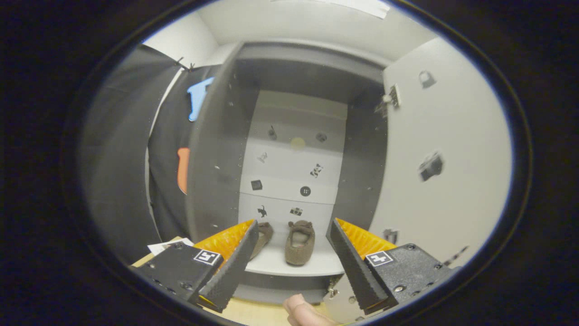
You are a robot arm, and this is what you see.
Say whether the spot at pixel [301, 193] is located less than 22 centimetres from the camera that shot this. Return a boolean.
false
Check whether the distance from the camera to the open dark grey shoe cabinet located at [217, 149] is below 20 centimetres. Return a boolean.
false
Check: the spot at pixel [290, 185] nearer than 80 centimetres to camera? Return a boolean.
true
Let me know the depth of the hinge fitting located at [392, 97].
21.8 centimetres
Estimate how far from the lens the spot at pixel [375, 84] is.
27.9 centimetres
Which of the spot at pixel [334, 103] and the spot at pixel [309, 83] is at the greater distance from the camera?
the spot at pixel [334, 103]
